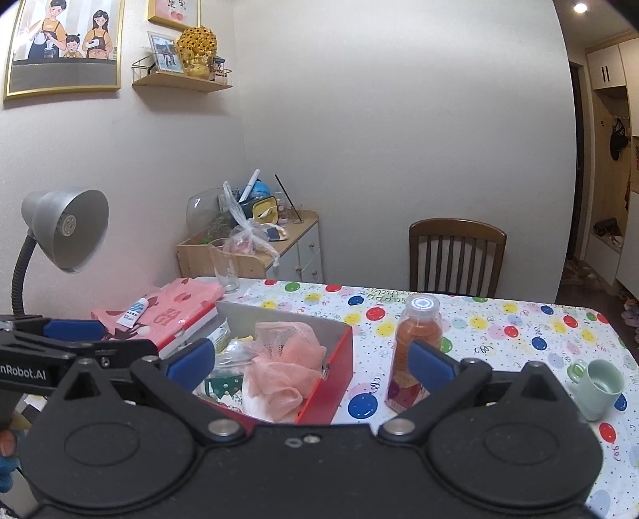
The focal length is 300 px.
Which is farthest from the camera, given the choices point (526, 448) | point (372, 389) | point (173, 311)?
point (173, 311)

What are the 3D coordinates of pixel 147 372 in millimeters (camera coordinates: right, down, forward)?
(-53, 32, 80)

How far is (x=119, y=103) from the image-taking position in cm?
63.3

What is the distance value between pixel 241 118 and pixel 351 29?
0.679 metres

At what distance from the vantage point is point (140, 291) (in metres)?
0.809

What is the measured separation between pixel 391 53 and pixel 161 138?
97.4 cm

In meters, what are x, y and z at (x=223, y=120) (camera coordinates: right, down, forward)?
(-0.394, -0.667, 1.153)

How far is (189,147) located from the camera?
0.977 m

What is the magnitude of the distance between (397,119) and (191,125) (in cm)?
83.1

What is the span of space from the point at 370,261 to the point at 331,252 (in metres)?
0.193

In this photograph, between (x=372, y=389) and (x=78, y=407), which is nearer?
(x=78, y=407)

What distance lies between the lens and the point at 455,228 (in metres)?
1.169

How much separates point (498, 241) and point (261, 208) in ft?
3.222

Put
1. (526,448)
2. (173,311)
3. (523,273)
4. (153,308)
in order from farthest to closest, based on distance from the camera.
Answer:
(523,273) > (153,308) > (173,311) > (526,448)

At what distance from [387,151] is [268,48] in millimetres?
754

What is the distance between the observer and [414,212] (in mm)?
1244

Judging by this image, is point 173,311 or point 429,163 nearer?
point 173,311

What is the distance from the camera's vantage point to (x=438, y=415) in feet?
0.212

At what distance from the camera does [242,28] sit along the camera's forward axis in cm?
107.2

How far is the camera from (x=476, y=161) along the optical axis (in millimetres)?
1064

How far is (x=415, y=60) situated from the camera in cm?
96.1

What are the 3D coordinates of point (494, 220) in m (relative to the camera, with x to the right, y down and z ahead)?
(0.802, -0.228, 1.136)

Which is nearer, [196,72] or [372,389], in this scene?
[372,389]
